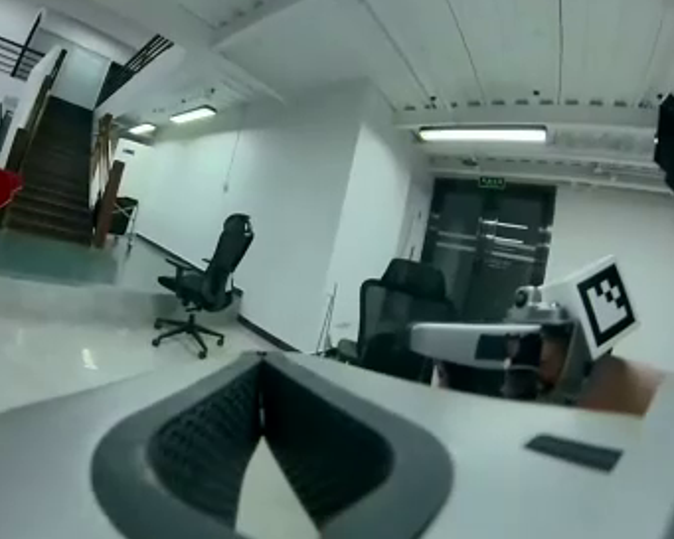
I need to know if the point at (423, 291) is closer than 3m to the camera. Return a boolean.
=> True
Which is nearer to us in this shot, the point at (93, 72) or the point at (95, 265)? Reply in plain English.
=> Of the point at (93, 72) and the point at (95, 265), the one in front from the camera's view is the point at (95, 265).
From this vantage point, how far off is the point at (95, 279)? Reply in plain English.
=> The point at (95, 279) lies at roughly 2.14m from the camera.
